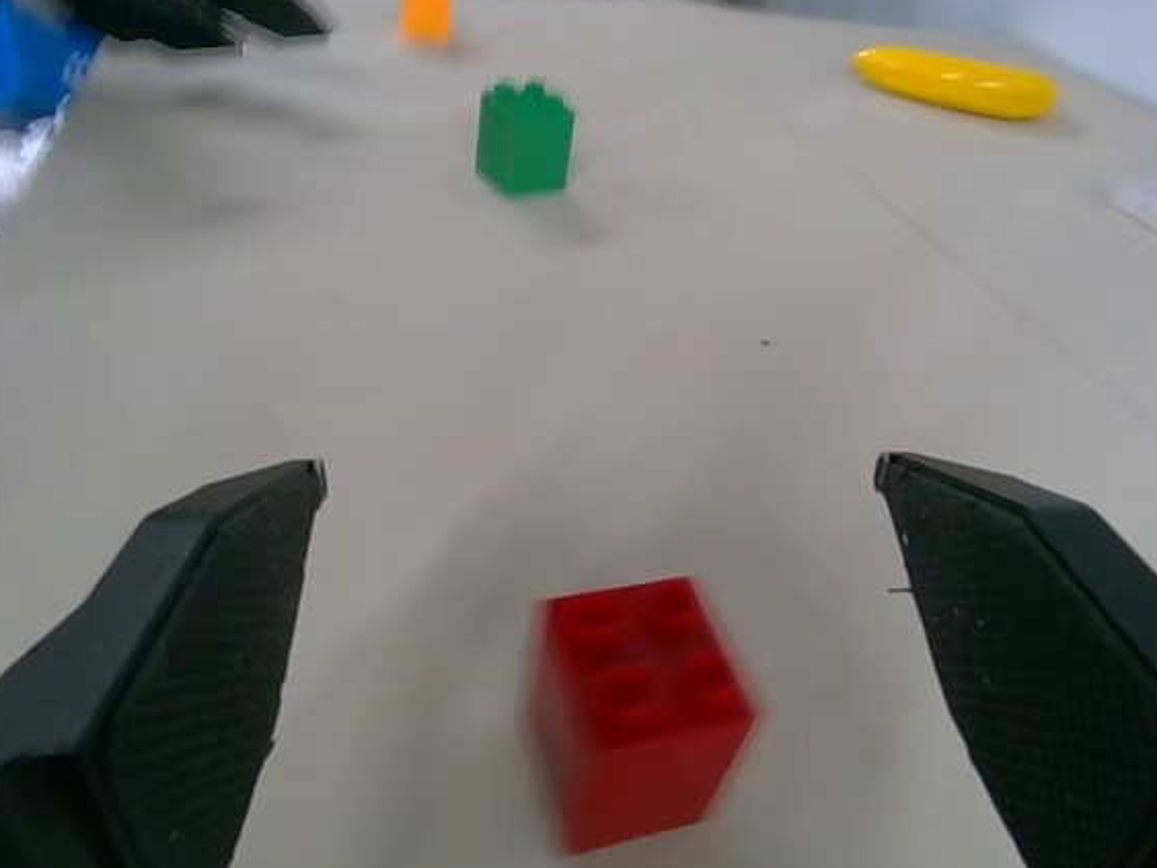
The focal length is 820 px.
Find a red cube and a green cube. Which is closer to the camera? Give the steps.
Red cube: at (642, 708), depth ≈ 13.5 cm
Green cube: at (527, 122), depth ≈ 34.6 cm
Comparison: 13.5 < 34.6
Closer to the camera: red cube
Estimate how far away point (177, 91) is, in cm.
41.1
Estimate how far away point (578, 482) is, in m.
0.227
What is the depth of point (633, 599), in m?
0.153
